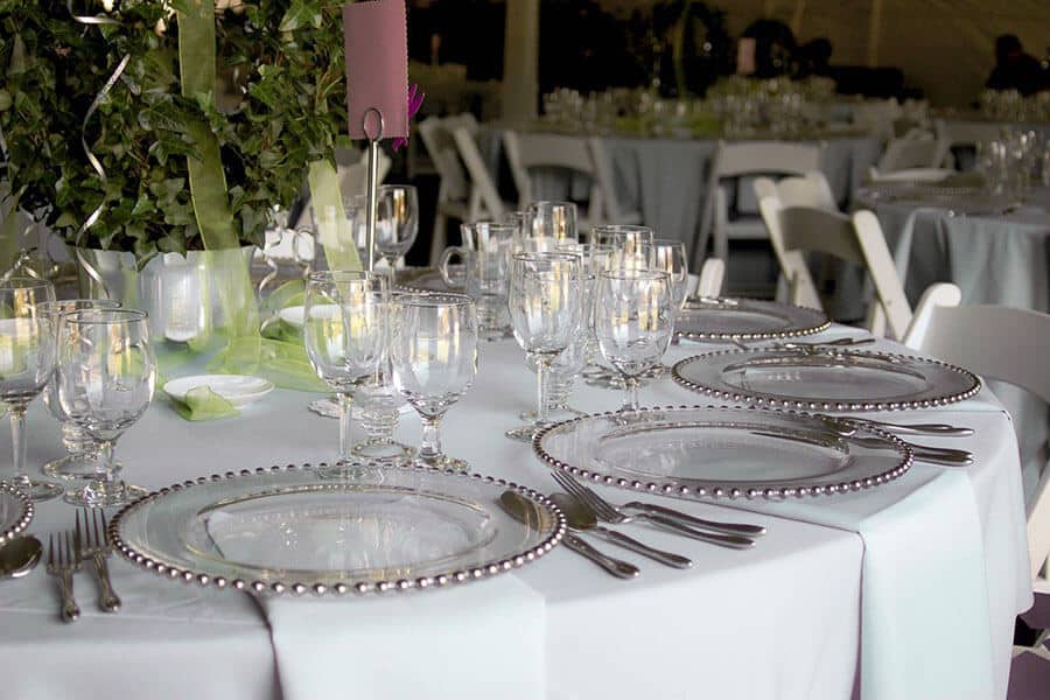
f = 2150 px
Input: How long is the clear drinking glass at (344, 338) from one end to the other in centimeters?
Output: Around 17 centimetres
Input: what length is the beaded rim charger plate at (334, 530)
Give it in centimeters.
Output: Around 34 centimetres
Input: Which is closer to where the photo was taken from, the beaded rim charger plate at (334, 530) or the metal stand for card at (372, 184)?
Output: The beaded rim charger plate
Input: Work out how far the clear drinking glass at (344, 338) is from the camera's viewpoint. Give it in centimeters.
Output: Around 180 centimetres
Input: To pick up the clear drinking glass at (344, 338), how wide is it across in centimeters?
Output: Around 7 centimetres
